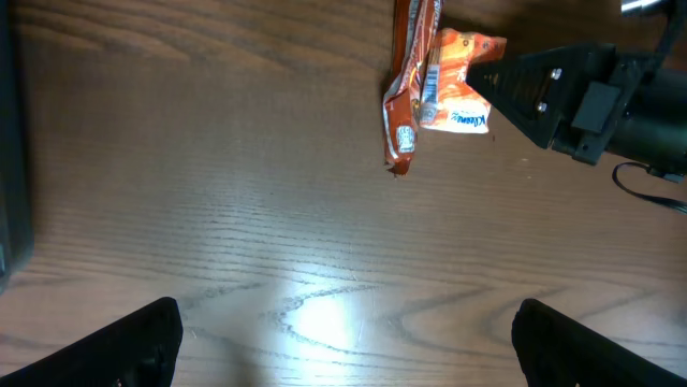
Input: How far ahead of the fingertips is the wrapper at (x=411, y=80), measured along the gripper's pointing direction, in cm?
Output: 19.3 cm
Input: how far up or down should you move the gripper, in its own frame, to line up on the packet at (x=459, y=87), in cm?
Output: up 2.9 cm
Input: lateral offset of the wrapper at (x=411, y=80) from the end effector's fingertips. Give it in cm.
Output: right 4.7 cm
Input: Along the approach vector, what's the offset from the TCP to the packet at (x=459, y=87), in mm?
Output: 200 mm
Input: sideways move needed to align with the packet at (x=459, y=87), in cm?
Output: right 8.5 cm
